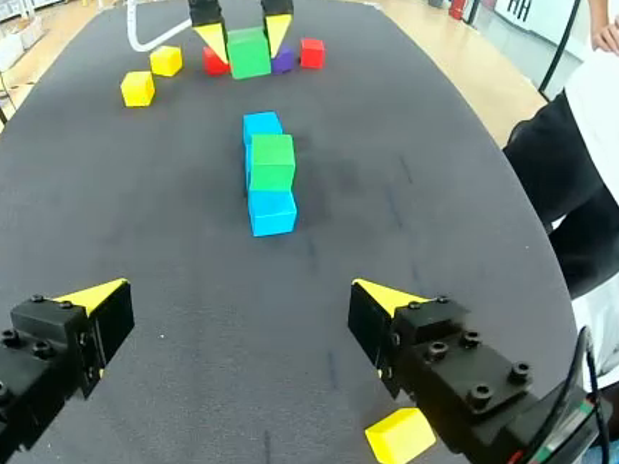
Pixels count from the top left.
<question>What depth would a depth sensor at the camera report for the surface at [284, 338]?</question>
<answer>196 mm</answer>
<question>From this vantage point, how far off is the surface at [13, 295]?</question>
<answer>156 mm</answer>
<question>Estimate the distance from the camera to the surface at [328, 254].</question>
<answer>233 mm</answer>
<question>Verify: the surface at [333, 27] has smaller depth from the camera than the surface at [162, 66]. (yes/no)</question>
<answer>No</answer>
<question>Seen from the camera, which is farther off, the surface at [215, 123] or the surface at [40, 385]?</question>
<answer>The surface at [215, 123]</answer>
